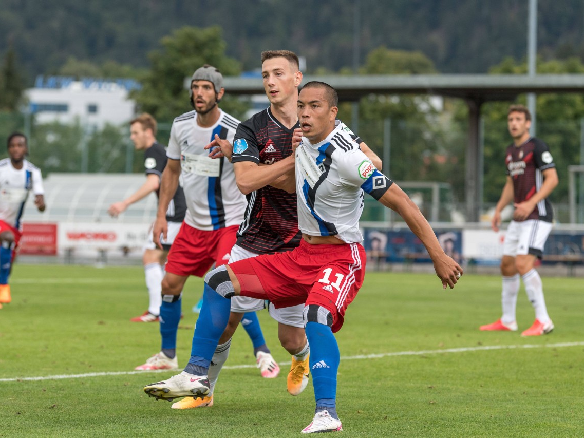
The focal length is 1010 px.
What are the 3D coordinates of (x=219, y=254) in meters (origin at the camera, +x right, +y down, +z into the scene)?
(-0.57, 0.28, 7.88)

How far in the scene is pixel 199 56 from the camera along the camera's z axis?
7790cm

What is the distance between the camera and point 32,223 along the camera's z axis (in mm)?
31510

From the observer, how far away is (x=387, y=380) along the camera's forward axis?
784 cm

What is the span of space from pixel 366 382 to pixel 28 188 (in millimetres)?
8024

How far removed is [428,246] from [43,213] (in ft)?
108

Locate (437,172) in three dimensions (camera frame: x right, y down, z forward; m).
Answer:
(6.42, -2.04, 44.54)

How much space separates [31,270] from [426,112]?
57215 millimetres

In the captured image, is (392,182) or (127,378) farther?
(127,378)

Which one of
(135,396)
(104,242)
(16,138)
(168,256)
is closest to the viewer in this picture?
(135,396)

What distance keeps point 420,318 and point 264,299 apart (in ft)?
26.0

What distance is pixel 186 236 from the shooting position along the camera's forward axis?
27.1 feet

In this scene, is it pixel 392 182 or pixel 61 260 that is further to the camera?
pixel 61 260

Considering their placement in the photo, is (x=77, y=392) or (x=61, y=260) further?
(x=61, y=260)

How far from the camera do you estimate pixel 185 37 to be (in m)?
78.2

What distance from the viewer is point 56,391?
23.2 feet

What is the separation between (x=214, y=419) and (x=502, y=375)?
9.90 feet

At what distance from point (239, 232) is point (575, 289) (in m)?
16.0

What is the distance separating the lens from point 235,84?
3647cm

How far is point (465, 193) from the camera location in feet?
124

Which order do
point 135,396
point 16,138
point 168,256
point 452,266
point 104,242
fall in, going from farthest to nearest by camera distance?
point 104,242 → point 16,138 → point 168,256 → point 135,396 → point 452,266

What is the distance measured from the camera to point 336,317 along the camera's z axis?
19.4 ft

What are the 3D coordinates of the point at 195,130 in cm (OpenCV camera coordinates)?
(-78, -71, 813)
